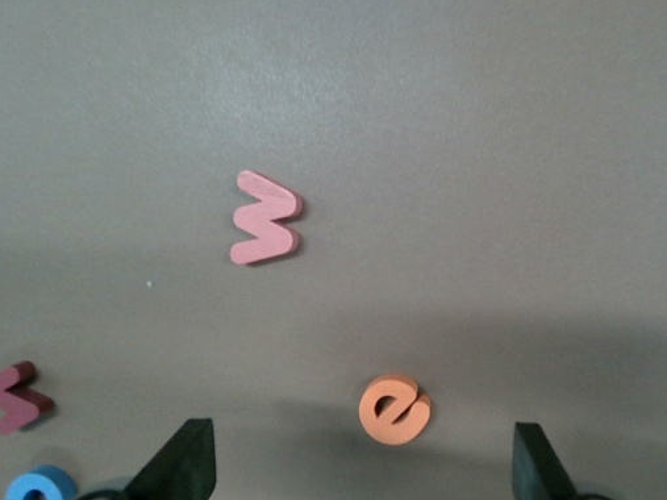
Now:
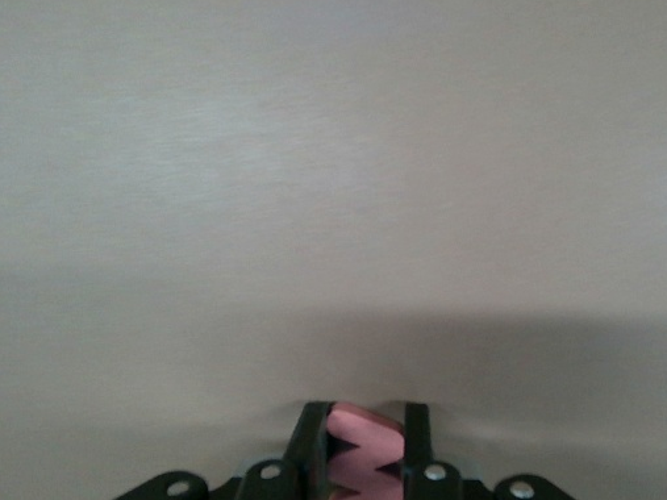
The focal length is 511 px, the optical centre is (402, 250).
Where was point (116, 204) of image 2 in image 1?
out of view
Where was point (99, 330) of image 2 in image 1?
[127, 95]
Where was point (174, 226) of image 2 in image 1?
[185, 11]
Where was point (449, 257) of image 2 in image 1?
[403, 36]
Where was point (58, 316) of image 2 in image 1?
[97, 83]
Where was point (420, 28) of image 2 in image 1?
out of view
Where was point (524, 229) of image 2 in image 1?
[467, 12]
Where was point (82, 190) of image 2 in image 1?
out of view
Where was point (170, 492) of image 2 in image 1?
on the gripper
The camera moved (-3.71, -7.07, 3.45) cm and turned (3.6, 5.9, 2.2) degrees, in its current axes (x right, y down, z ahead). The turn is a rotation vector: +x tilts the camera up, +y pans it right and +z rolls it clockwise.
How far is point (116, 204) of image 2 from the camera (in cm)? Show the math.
Match in image 1: out of view, so can't triangulate
Depth by eye ~ 16.0 cm
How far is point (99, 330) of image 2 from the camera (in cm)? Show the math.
Match in image 1: (127, 95)
Lens distortion: small
Corrected for the turn = (127, 95) rotated by (-3.6, -5.9, -2.2) degrees = (55, 133)
Shift in y = 133 - 330 = -197 px
Pixels from centre = 133 - 250 = -117 px
Depth = (focal length * move down - pixels from centre * move ahead) / shift = (511 * (-7.07) - (-117) * 3.45) / (-197) = (-3612.77 - (-403.65)) / (-197) = -3209.12 / (-197) = 16.3 cm
